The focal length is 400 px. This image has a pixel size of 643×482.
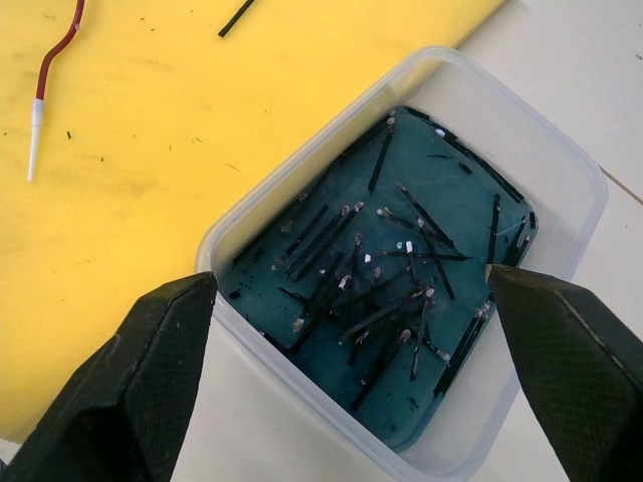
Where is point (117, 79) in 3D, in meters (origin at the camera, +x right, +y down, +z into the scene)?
(-0.118, -0.092, 0.221)

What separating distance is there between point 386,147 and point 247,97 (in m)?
0.091

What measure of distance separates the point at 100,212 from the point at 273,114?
113 millimetres

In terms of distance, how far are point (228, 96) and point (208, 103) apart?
1.3cm

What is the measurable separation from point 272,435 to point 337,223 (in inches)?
4.49

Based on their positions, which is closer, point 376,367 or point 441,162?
point 376,367

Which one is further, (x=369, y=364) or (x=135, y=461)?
(x=369, y=364)

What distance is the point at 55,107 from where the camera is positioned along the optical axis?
8.12 inches

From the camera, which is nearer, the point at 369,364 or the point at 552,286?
the point at 552,286

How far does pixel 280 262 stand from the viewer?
20.5cm

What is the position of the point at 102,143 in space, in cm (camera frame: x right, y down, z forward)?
(-11.7, -5.2, 20.6)

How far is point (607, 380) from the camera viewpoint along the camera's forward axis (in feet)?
0.204

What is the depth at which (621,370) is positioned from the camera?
6.0 cm

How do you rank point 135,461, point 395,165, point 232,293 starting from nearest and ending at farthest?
point 135,461 → point 232,293 → point 395,165

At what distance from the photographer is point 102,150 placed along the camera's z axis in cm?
20.5

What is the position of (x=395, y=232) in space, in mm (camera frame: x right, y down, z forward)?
(42, -4, 228)

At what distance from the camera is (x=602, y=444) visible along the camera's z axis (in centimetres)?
6.3

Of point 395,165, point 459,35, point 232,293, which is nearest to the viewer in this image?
point 232,293

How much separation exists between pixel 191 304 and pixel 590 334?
7.5 cm

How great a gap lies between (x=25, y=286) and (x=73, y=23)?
0.154 m

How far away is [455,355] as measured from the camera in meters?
0.213

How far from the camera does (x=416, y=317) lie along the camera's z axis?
0.702ft

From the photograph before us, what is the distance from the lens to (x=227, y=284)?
194 mm
